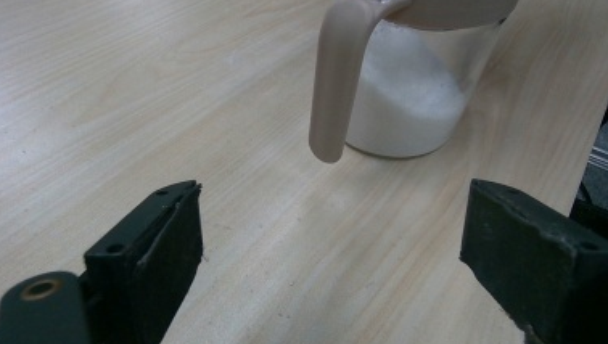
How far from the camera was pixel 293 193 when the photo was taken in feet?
0.575

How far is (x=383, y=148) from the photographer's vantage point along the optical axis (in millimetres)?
186

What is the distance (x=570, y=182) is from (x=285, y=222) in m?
0.154

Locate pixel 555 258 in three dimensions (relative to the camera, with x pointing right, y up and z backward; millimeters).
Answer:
(46, -16, -63)

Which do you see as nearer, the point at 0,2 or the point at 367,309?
the point at 367,309

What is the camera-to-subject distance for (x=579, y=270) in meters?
0.060

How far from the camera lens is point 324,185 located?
0.179m

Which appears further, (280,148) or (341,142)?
(280,148)

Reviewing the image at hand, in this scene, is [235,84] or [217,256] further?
[235,84]

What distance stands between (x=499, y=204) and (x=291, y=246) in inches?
3.78

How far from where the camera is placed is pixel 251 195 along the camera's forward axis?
174mm

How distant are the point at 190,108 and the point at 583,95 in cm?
26.0

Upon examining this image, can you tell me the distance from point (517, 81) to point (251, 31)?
0.197m

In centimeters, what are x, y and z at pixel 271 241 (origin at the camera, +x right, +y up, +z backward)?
(-1.5, -3.2, -15.8)

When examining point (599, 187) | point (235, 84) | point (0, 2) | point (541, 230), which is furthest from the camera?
point (599, 187)

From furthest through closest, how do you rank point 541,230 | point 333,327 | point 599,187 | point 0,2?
point 599,187 > point 0,2 > point 333,327 > point 541,230

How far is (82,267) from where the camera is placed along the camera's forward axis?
0.143 m

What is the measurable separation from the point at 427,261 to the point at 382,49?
0.309 ft

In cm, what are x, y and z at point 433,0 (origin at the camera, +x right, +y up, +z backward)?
(4.5, 6.0, -12.1)

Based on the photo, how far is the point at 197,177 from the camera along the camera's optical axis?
18.0 centimetres

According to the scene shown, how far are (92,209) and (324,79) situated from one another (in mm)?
125

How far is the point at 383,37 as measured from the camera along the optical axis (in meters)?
0.141

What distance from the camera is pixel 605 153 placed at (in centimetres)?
99.8
